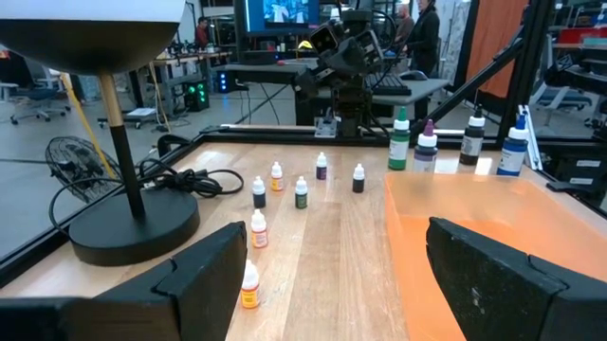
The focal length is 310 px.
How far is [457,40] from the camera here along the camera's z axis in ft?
12.923

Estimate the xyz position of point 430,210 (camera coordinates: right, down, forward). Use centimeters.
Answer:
(17.8, 5.4, 44.0)

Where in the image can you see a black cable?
[190, 178]

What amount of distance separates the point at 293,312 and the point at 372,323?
0.073 m

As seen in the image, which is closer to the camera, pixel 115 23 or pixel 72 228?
pixel 115 23

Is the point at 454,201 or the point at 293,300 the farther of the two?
the point at 454,201

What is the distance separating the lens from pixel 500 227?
0.411 meters

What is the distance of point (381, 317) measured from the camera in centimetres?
28.3

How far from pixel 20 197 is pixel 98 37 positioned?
9.450 feet

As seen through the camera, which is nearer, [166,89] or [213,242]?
[213,242]

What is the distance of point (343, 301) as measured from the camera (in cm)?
30.1

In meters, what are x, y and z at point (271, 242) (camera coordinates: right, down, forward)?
(-0.043, 0.088, 0.390)

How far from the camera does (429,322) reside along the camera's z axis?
277 mm

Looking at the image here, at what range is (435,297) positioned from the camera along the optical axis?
0.994 feet

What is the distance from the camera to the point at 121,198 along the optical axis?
445mm

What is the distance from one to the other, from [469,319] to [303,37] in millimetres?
1469

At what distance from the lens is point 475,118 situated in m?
0.593

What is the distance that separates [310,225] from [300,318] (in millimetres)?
157
